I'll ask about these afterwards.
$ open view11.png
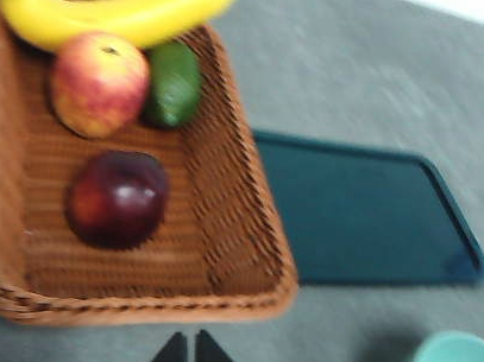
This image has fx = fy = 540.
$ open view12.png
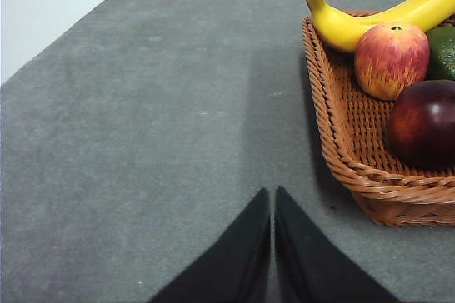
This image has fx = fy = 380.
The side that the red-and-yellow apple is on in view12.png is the right.
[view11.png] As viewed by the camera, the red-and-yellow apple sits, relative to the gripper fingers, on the left.
